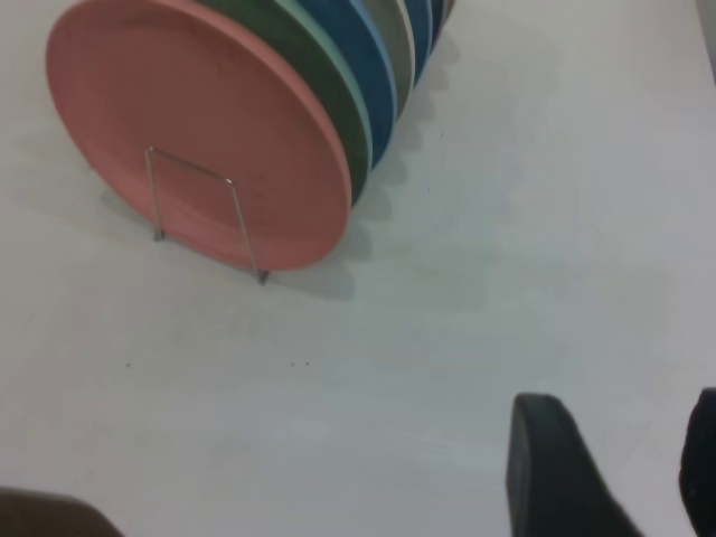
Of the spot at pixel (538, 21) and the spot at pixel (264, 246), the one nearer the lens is the spot at pixel (264, 246).
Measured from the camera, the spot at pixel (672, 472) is 0.428 m away.
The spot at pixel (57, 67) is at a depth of 0.399 m.
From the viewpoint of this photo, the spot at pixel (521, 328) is 0.475 m away.
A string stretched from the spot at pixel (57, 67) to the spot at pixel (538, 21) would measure 0.441 m.
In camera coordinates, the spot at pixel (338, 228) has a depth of 0.408 m.
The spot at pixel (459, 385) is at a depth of 0.450 m.
